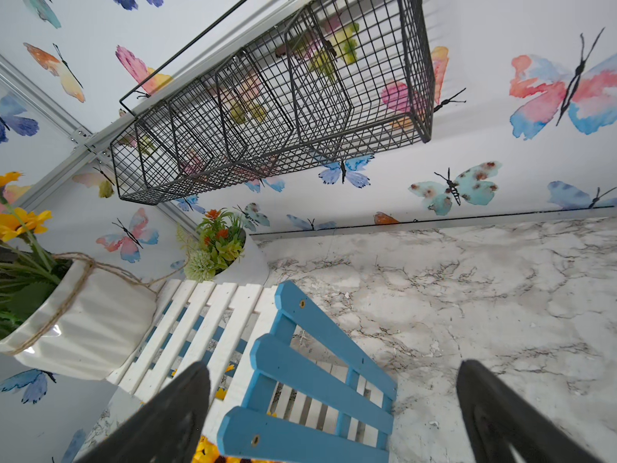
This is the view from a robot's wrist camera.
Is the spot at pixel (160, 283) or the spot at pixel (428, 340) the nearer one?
the spot at pixel (160, 283)
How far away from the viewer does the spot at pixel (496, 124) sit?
about 35.4 cm
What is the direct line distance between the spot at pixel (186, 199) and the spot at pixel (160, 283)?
about 57.0 cm
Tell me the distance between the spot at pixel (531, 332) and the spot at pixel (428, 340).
about 13.2 cm
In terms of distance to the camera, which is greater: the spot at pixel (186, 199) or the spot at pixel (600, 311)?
the spot at pixel (186, 199)
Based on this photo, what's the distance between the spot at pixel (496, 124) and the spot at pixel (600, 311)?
about 26.4 cm
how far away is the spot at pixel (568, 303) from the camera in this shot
about 32.0 cm
